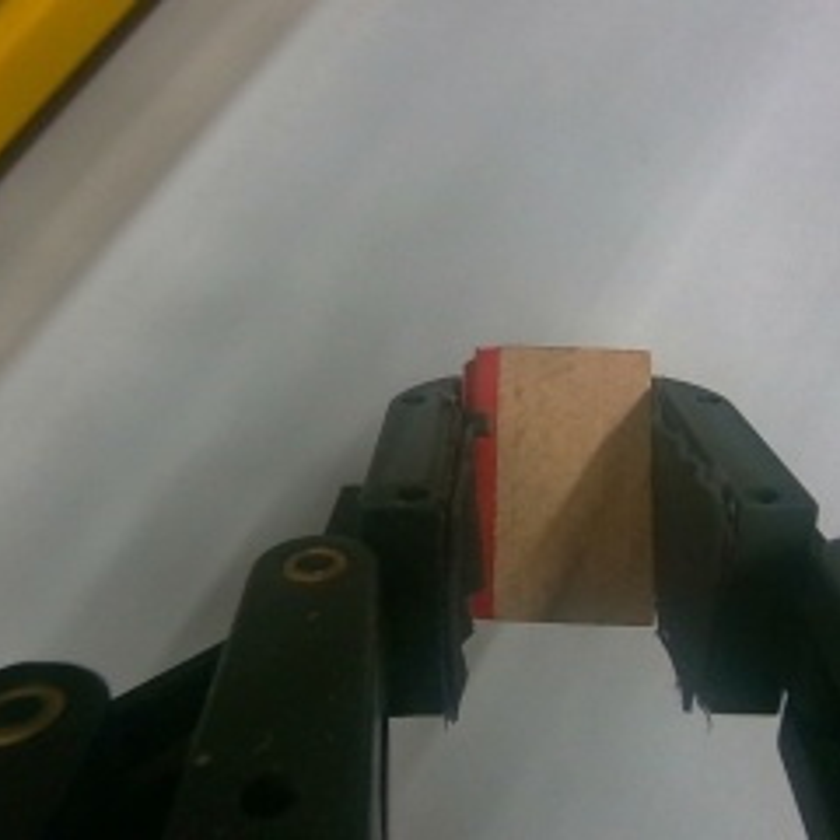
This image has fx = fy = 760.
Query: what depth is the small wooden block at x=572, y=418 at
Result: 8.9 cm, roughly.
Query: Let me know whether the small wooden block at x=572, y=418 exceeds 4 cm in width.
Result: no
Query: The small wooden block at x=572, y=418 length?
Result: Around 3.2 cm long.
